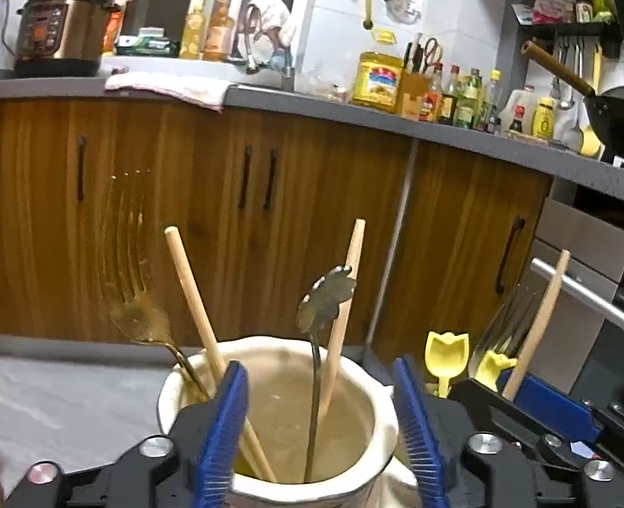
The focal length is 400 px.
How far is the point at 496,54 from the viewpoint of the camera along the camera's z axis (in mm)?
1289

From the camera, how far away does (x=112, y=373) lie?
1012 millimetres

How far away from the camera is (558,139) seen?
1.131 metres

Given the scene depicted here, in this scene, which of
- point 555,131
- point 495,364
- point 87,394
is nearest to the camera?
point 495,364

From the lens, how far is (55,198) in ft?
2.693

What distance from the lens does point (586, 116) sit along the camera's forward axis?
3.284ft

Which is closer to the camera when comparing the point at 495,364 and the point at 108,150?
the point at 495,364

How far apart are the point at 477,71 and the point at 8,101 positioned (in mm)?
1433

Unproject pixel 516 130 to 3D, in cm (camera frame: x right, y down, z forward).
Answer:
(68.4, -42.1, 117.7)

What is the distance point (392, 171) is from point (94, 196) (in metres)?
0.763

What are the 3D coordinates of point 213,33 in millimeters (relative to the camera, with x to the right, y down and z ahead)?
(-371, -823, 1300)

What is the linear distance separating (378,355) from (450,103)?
2.756 feet

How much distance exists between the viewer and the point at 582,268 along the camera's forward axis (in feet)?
1.723

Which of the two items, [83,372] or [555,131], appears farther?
[555,131]

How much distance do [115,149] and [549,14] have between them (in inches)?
54.55

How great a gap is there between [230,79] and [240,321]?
0.861 m

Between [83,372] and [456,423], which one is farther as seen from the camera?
[83,372]

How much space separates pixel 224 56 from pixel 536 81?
115.8 cm

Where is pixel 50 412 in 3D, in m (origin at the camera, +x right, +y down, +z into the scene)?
(-0.679, 0.398, 0.809)

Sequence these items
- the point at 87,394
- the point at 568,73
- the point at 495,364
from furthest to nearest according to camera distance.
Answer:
the point at 87,394
the point at 568,73
the point at 495,364

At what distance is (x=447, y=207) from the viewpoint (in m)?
0.887

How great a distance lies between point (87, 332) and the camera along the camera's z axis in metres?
0.973

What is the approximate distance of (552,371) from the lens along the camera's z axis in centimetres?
56.0
